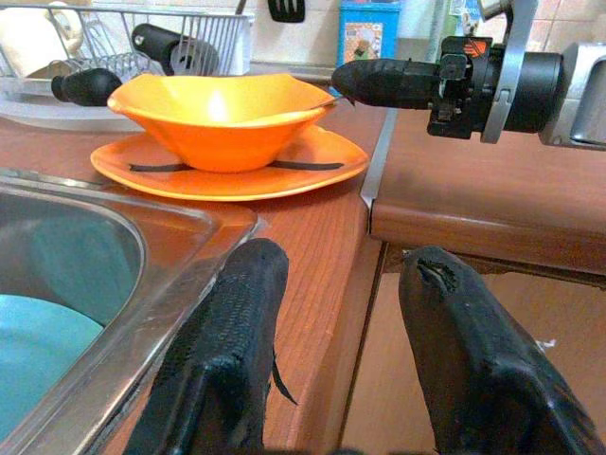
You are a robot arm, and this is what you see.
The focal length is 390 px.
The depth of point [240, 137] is twenty-eight centimetres.
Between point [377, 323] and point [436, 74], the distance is twenty-six centimetres.
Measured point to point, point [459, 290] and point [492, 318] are one centimetre apart.
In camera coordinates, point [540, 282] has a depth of thirty-two centimetres.
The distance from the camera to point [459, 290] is eight centimetres.
